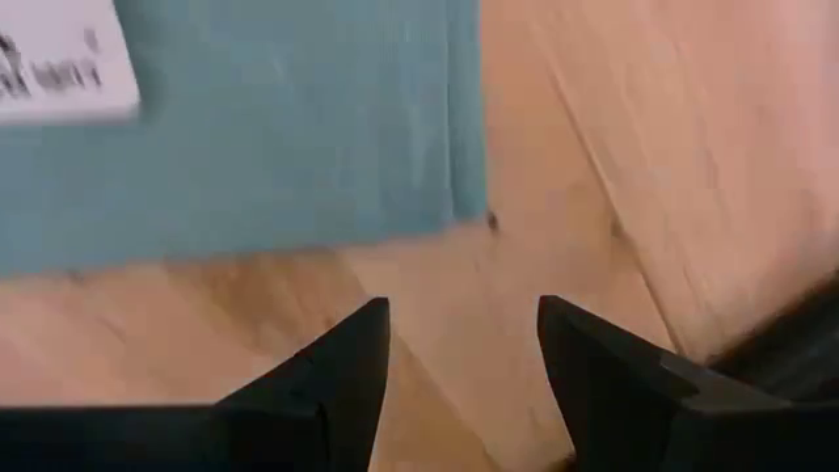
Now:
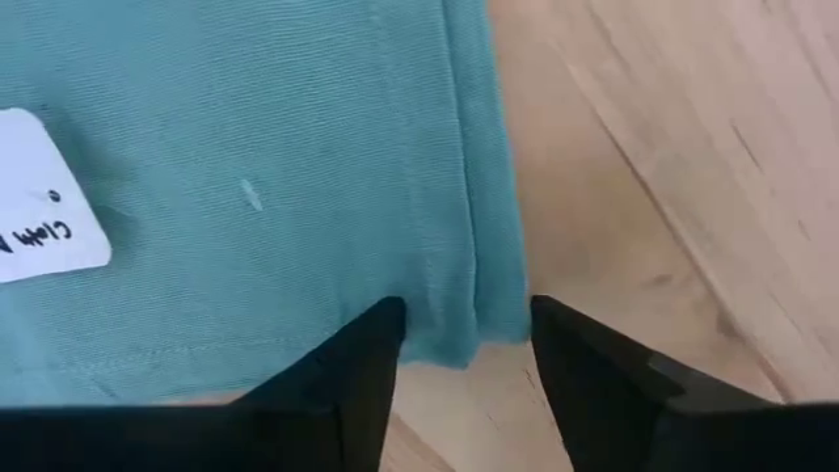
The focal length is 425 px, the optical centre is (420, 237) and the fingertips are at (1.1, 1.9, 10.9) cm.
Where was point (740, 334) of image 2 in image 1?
[624, 236]
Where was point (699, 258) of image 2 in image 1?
[602, 173]
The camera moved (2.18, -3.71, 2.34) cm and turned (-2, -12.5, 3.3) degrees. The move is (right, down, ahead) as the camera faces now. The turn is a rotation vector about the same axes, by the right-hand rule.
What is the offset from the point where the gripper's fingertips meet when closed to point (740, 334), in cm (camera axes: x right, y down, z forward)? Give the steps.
In image 1: (624, 236)
Lens distortion: small
With the camera's turn undone = (624, 236) rotated by (2, 12.5, -3.3) degrees = (753, 203)
Parallax in y = 203 − 334 = -131 px
Pixels from centre = 203 − 237 = -34 px
Depth = (focal length × move down − pixels from centre × move ahead) ÷ parallax = (425 × (-3.71) − (-34) × 2.34) ÷ (-131) = (-1576.75 − (-79.56)) ÷ (-131) = -1497.19 ÷ (-131) = 11.4 cm
Right of the camera ≈ 8.7 cm
Down from the camera ≈ 2.7 cm
From the fingertips = (right, down, depth) − fingertips = (8.7, 2.7, 11.4) − (1.1, 1.9, 10.9) = (7.6, 0.8, 0.5) cm
Would closing now pinch that exact spot? no
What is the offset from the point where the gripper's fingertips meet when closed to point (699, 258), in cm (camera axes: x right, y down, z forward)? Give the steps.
In image 1: (602, 173)
Lens distortion: small
With the camera's turn undone = (602, 173) rotated by (2, 12.5, -3.3) degrees = (722, 133)
Parallax in y = 133 − 258 = -125 px
Pixels from centre = 133 − 237 = -104 px
Depth = (focal length × move down − pixels from centre × move ahead) ÷ parallax = (425 × (-3.71) − (-104) × 2.34) ÷ (-125) = (-1576.75 − (-243.36)) ÷ (-125) = -1333.39 ÷ (-125) = 10.7 cm
Right of the camera = (x − centre x) × depth ÷ focal length = (699 − 420) × 10.7 ÷ 425 = 7.0 cm
Down from the camera = (y − centre y) × depth ÷ focal length = (258 − 237) × 10.7 ÷ 425 = 0.5 cm
From the fingertips = (right, down, depth) − fingertips = (7.0, 0.5, 10.7) − (1.1, 1.9, 10.9) = (5.9, -1.4, -0.2) cm
Would closing now pinch that exact spot? no
